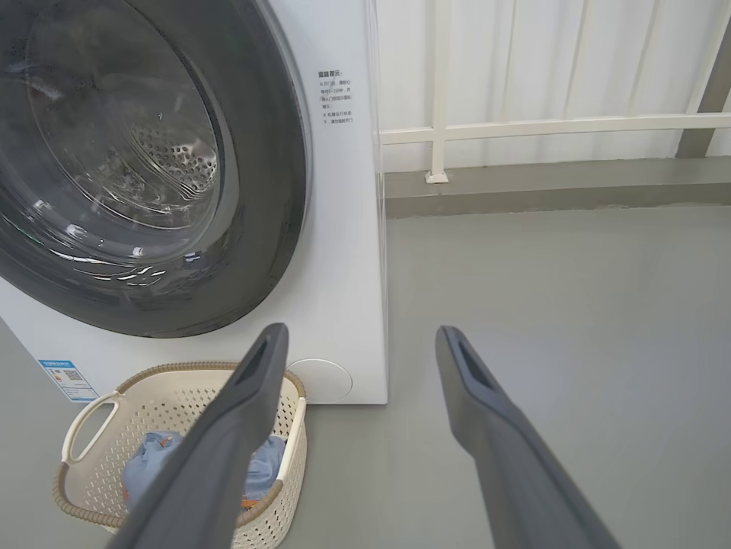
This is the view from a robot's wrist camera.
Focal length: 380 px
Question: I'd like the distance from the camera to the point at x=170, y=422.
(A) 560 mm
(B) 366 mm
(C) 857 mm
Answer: A

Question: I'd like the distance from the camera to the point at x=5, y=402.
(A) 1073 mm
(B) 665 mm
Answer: B

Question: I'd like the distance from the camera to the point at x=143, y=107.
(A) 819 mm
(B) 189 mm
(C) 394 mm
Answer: C

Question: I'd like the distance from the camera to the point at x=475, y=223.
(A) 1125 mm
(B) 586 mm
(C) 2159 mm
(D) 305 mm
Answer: A

